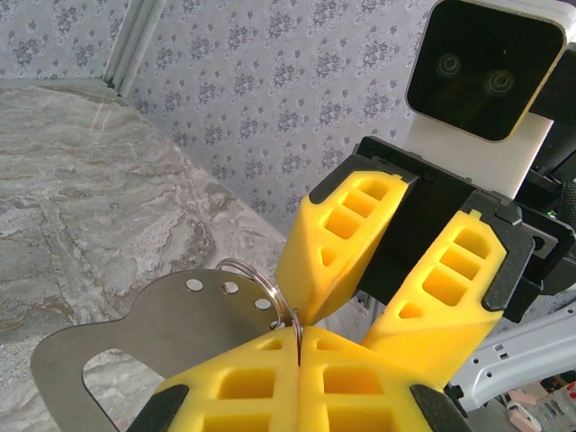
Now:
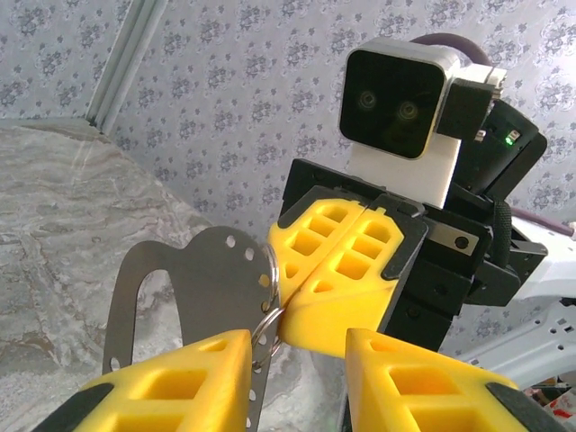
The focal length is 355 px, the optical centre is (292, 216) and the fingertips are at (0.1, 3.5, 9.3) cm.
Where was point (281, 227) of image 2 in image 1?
[313, 202]
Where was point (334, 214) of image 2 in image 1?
[373, 190]
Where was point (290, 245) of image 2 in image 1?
[324, 224]
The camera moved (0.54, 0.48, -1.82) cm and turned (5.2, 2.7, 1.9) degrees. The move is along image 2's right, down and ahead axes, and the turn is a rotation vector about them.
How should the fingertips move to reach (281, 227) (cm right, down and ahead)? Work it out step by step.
Match in image 1: (313, 202)
Lens distortion: small
With the camera's turn undone = (313, 202) rotated by (-5.2, -2.7, -1.9) degrees = (296, 234)
Disparity in x = 296 − 281 = 15 px
Pixels from centre = 296 − 292 = 4 px
Depth = (focal length × move right − pixels from centre × move ahead) ÷ disparity = (355 × 0.54 − 4 × (-1.82)) ÷ 15 = (191.7 − (-7.28)) ÷ 15 = 198.98 ÷ 15 = 13.3 cm
Right of the camera = (x − centre x) × depth ÷ focal length = (281 − 292) × 13.3 ÷ 355 = -0.4 cm
Down from the camera = (y − centre y) × depth ÷ focal length = (227 − 216) × 13.3 ÷ 355 = 0.4 cm
From the fingertips = (right, down, depth) − fingertips = (-0.4, 0.4, 13.3) − (0.1, 3.5, 9.3) = (-0.5, -3.1, 4.0) cm
Between the fingers? no
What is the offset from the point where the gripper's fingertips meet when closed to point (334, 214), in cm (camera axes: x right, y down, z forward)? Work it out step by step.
Match in image 1: (373, 190)
Lens distortion: small
With the camera's turn undone = (373, 190) rotated by (-5.2, -2.7, -1.9) degrees = (355, 220)
Disparity in x = 355 − 334 = 21 px
Pixels from centre = 355 − 292 = 63 px
Depth = (focal length × move right − pixels from centre × move ahead) ÷ disparity = (355 × 0.54 − 63 × (-1.82)) ÷ 21 = (191.7 − (-114.66)) ÷ 21 = 306.36 ÷ 21 = 14.6 cm
Right of the camera = (x − centre x) × depth ÷ focal length = (334 − 292) × 14.6 ÷ 355 = 1.7 cm
Down from the camera = (y − centre y) × depth ÷ focal length = (214 − 216) × 14.6 ÷ 355 = -0.1 cm
From the fingertips = (right, down, depth) − fingertips = (1.7, -0.1, 14.6) − (0.1, 3.5, 9.3) = (1.6, -3.6, 5.3) cm
Between the fingers? no
